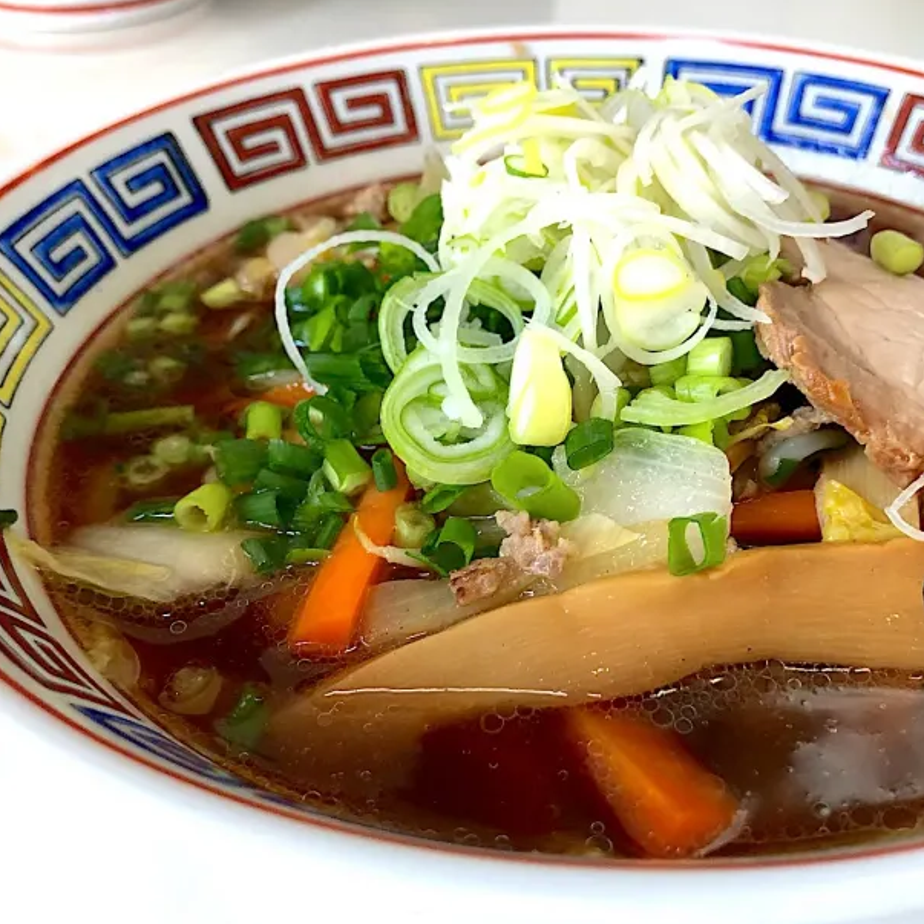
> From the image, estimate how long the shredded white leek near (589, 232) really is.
8.5 cm.
